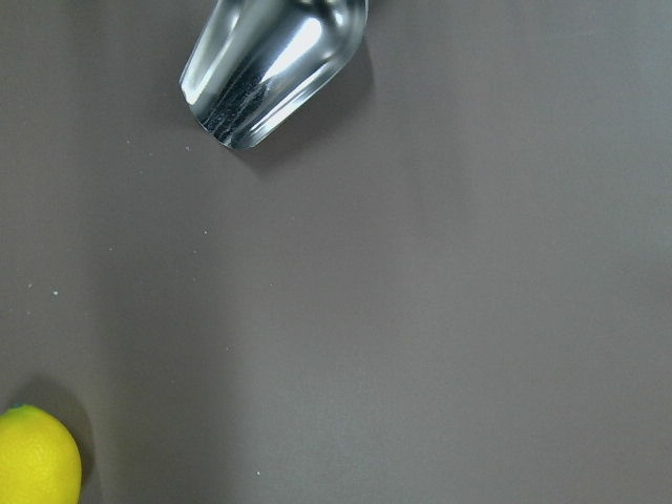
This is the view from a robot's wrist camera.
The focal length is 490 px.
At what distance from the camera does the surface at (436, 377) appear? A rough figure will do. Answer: Roughly 35 cm from the viewpoint.
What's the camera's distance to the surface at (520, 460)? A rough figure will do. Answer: The depth is 35 cm.
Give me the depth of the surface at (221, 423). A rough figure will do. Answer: Roughly 35 cm from the viewpoint.
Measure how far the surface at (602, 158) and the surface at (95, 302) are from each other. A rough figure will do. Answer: It's about 38 cm.
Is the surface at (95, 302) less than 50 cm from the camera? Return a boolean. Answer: true
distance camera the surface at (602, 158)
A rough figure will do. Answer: Its depth is about 35 cm.
